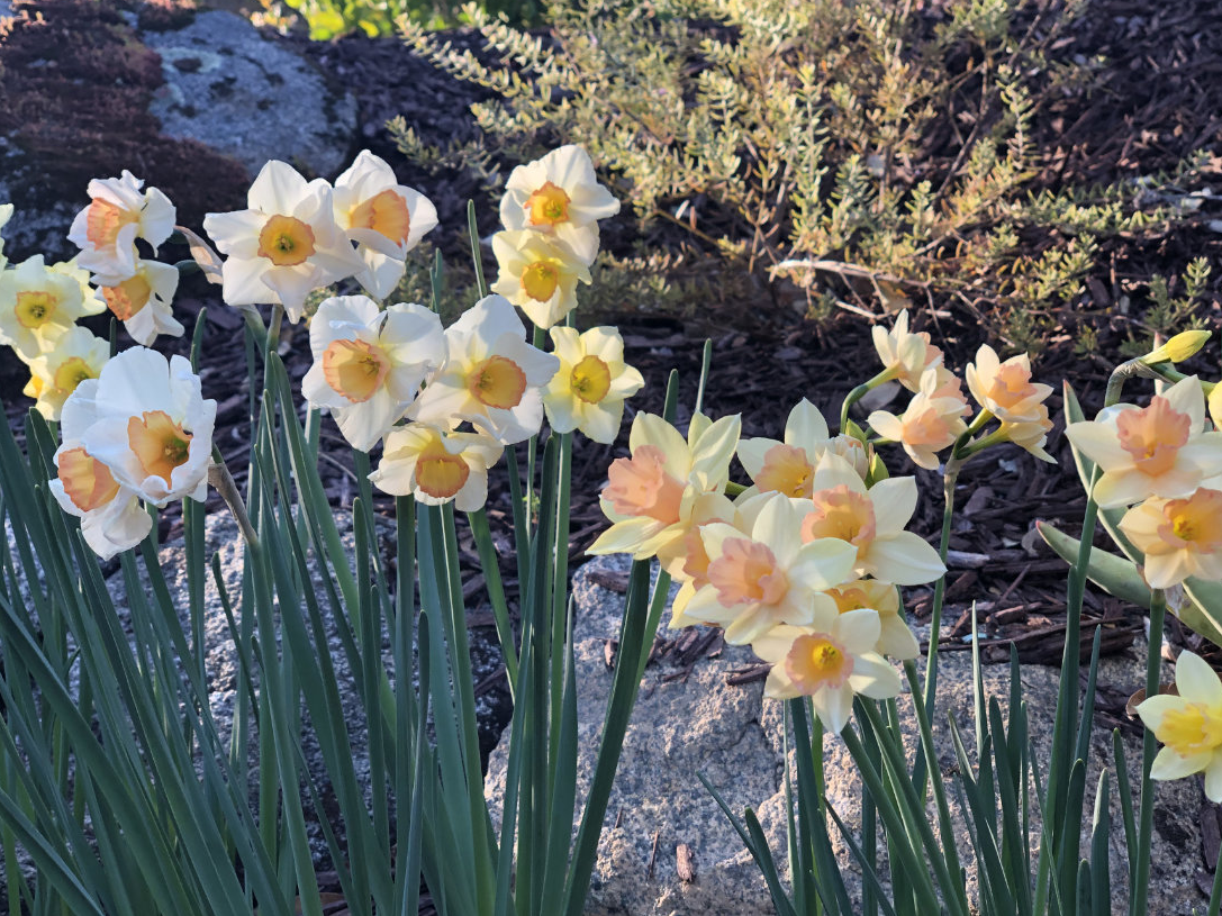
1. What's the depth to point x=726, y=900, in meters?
Point x=726, y=900 sits about 1.01 meters away.
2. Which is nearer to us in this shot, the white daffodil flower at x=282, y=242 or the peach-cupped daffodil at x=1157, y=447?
The peach-cupped daffodil.
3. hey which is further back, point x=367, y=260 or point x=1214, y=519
Point x=367, y=260, it's more distant.
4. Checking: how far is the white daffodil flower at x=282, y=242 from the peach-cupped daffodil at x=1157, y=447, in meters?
Around 0.40 meters, point to point.
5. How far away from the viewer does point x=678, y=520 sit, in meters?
0.60 meters.
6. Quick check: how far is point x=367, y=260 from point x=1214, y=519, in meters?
It's about 0.41 meters.
